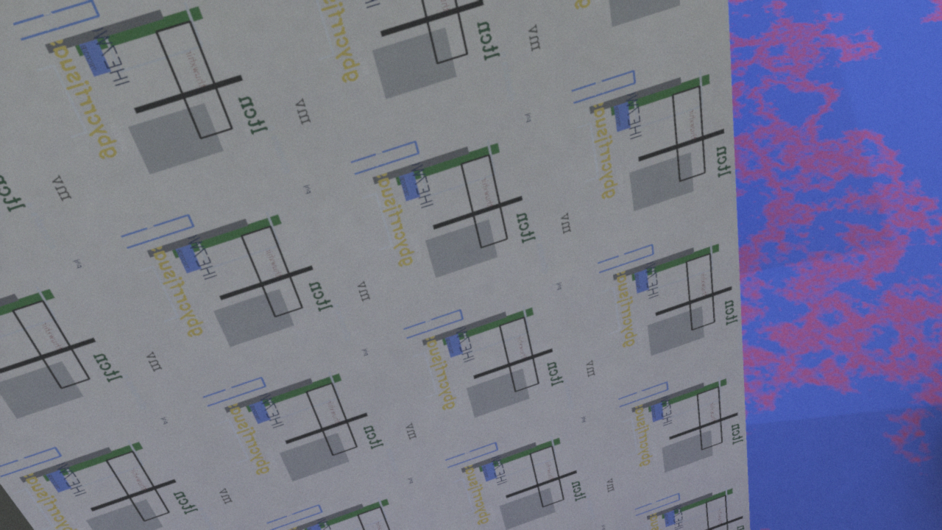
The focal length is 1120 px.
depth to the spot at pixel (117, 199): 0.24 metres.
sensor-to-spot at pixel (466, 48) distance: 0.24 metres.
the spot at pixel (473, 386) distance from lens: 0.31 metres.
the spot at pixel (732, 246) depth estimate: 0.30 metres.
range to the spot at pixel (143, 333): 0.27 metres.
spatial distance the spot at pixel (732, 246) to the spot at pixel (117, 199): 0.16 metres.
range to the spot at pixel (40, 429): 0.27 metres.
